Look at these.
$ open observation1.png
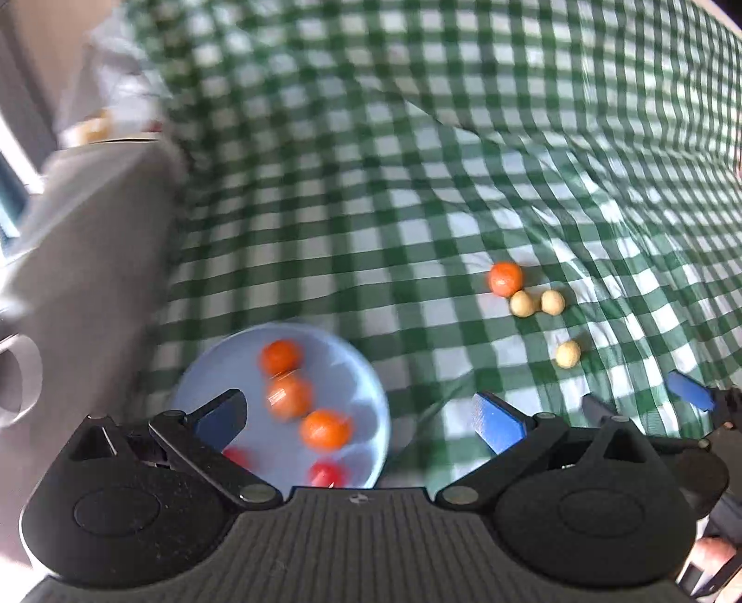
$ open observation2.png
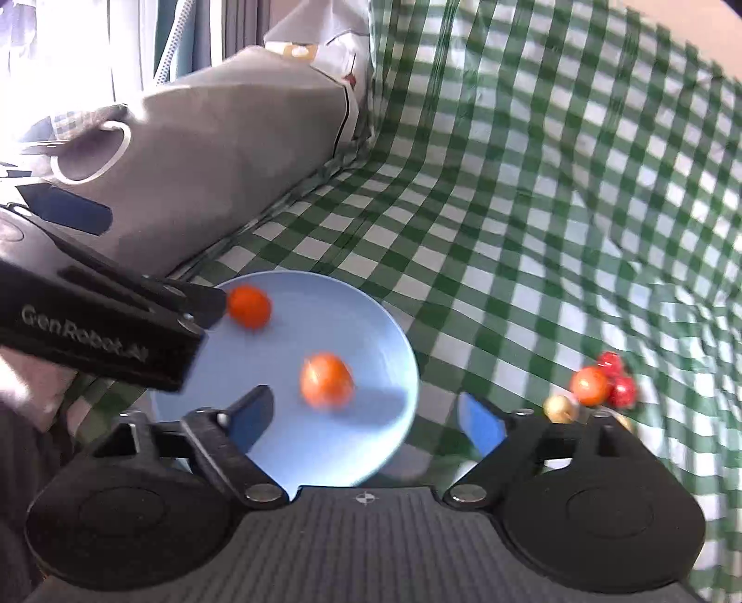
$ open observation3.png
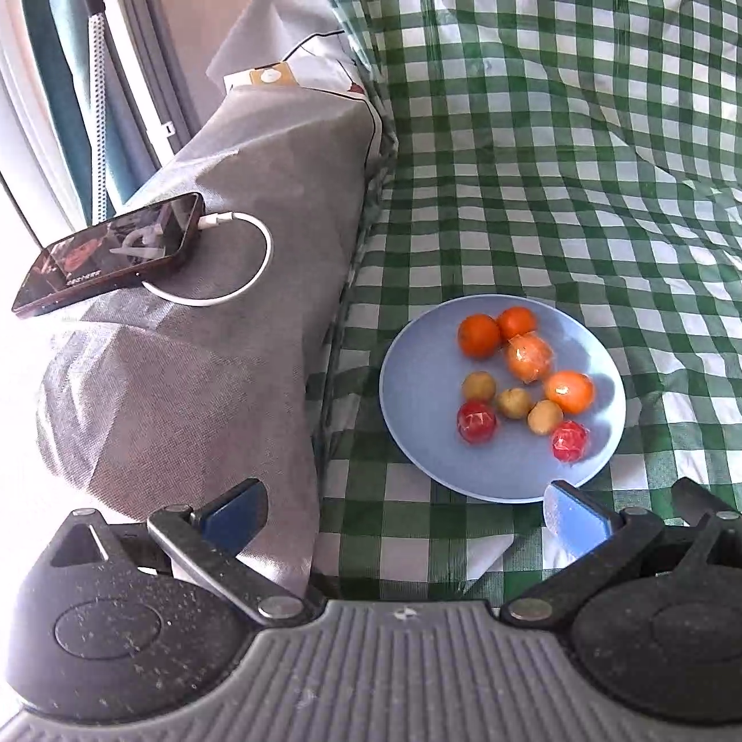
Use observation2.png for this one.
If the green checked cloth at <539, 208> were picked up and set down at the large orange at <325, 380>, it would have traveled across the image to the left.
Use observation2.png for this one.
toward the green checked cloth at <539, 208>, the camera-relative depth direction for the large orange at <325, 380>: farther
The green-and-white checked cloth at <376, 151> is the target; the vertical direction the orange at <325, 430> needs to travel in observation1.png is up.
